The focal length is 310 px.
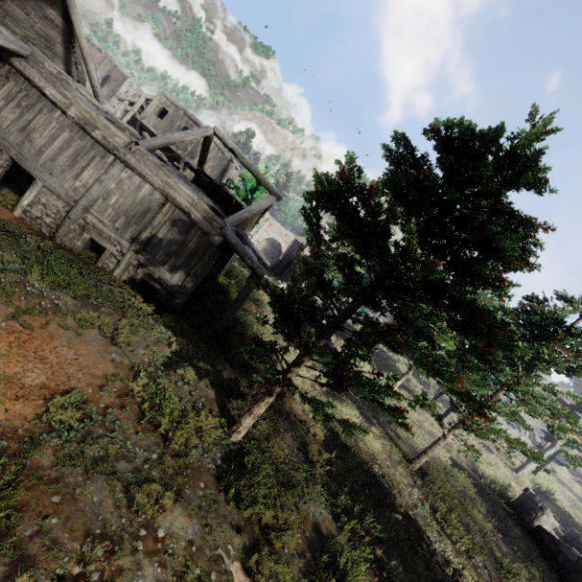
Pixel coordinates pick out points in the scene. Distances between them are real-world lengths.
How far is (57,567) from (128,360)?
14.9 feet

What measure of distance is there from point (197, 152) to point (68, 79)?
48.7ft

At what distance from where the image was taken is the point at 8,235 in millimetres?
9979

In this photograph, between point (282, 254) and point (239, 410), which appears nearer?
point (239, 410)

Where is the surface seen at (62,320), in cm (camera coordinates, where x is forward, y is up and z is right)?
(769, -73, -567)

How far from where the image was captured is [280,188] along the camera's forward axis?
6779cm

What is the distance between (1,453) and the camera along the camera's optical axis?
5.00 metres

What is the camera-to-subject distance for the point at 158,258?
1203cm

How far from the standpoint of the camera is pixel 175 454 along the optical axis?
6945mm

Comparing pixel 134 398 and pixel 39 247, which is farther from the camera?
pixel 39 247

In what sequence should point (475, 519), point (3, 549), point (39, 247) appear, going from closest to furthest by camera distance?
point (3, 549)
point (39, 247)
point (475, 519)

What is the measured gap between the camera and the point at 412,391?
2782 centimetres

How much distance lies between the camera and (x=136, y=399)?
24.3 ft

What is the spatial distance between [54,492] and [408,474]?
13.5 m

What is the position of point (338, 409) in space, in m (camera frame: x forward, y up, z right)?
(14.47, -5.54, 2.24)

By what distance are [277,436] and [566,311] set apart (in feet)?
40.5

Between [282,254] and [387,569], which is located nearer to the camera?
[387,569]

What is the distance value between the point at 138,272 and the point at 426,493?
1506 centimetres

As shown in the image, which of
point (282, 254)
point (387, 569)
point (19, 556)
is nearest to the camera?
point (19, 556)

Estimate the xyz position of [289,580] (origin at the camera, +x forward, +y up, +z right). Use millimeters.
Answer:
(6133, -5660, -38)

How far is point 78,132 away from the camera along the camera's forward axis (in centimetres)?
1133

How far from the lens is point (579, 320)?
13154 mm

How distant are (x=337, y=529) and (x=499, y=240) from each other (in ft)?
26.6
